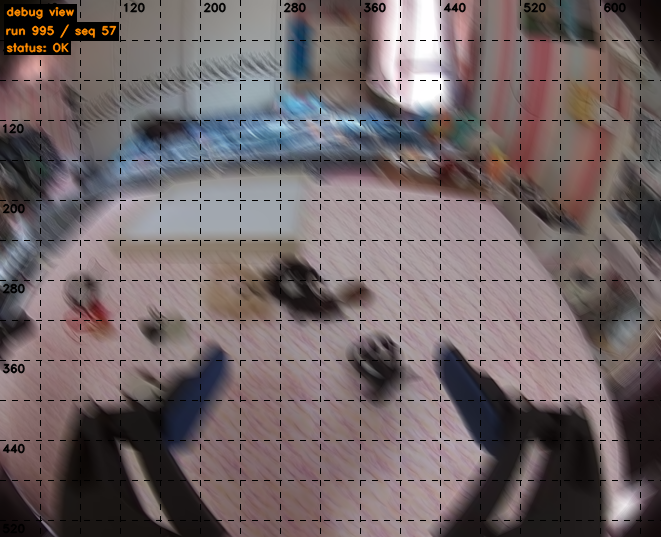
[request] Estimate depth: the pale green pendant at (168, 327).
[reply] 23.4 centimeters
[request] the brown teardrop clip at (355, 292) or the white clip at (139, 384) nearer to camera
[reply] the white clip
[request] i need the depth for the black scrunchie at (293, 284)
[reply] 29.7 centimeters
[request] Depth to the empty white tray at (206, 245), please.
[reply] 30.8 centimeters
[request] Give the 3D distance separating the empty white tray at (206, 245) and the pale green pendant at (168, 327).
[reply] 12.2 centimeters
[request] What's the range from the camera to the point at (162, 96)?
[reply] 181.8 centimeters
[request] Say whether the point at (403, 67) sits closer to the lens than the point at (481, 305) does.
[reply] no
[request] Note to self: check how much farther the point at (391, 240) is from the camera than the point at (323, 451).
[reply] 21.4 centimeters
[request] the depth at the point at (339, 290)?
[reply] 29.6 centimeters
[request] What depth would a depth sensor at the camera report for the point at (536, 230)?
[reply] 50.5 centimeters
